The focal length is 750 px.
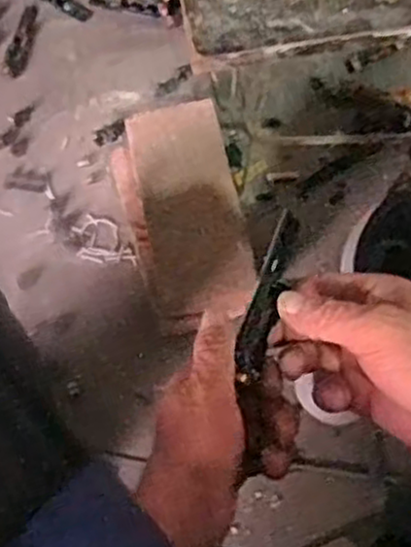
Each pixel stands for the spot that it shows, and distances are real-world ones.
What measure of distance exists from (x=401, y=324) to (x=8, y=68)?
684 millimetres

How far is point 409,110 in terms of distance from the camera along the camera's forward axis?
0.895 m

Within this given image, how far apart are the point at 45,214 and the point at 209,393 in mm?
526

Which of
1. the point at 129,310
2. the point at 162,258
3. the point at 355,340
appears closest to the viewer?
the point at 355,340

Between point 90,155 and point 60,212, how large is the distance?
0.083 meters

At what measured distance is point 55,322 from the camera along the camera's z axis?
81.7 centimetres

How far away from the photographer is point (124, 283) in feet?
2.770

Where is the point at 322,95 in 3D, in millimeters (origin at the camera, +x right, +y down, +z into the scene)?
(137, -209, 904)

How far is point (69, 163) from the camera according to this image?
0.875m

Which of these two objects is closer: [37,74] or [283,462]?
[283,462]

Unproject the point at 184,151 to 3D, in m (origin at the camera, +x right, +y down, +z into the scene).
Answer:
(-0.023, -0.127, 0.785)

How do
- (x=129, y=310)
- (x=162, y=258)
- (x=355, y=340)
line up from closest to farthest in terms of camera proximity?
(x=355, y=340)
(x=162, y=258)
(x=129, y=310)

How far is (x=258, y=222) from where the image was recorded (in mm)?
856

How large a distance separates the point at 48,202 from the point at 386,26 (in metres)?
0.497

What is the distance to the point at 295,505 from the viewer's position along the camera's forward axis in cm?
77.4

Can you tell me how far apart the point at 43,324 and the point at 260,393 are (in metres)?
0.460

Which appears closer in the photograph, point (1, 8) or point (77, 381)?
point (77, 381)

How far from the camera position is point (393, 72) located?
0.902 meters

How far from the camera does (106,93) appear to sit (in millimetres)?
904

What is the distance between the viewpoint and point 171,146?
2.575ft

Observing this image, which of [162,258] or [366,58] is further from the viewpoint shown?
[366,58]

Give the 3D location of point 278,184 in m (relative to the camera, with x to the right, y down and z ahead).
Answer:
(0.083, -0.102, 0.873)
